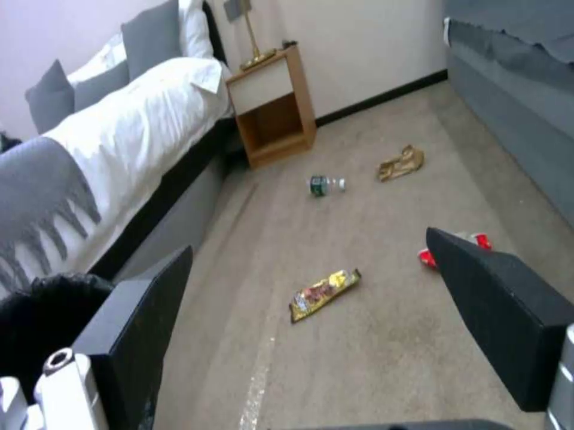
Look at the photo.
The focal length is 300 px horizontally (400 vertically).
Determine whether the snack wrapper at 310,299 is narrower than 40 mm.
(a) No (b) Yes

(a)

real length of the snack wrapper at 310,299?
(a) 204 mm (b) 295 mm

(a)

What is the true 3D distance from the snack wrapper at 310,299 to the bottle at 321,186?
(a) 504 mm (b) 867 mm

(a)

